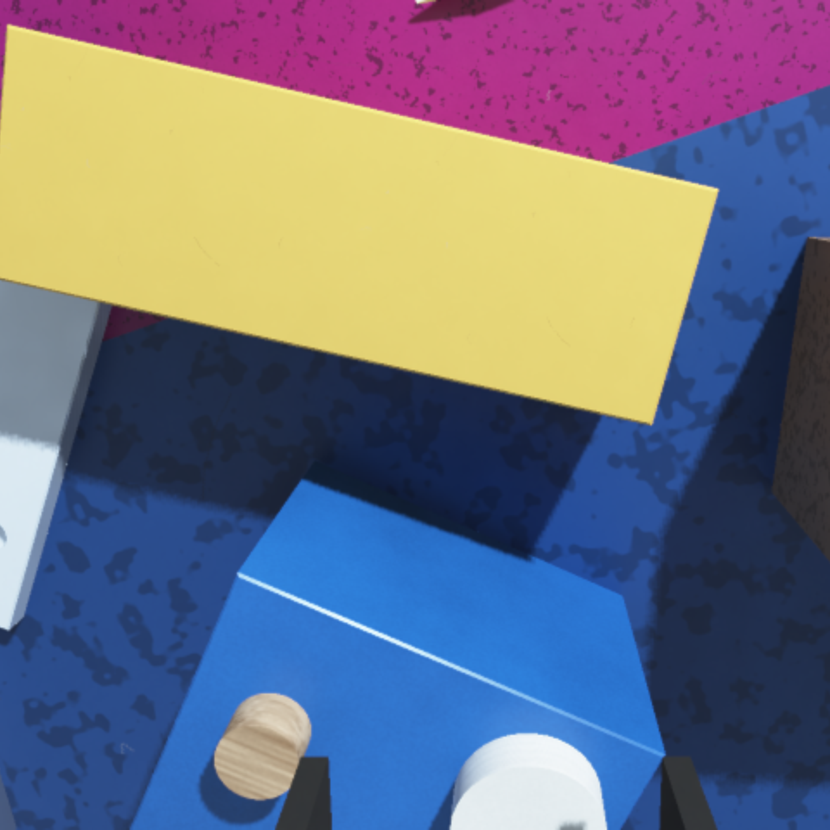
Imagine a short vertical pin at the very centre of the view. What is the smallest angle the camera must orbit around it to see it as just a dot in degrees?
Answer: 16°
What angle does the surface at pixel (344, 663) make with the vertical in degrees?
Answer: 90°
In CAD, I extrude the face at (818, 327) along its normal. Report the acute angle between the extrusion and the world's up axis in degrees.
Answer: 90°
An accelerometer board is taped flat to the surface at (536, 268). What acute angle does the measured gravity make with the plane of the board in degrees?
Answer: 90°
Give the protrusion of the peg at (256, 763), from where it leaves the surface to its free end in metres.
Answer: 0.01 metres
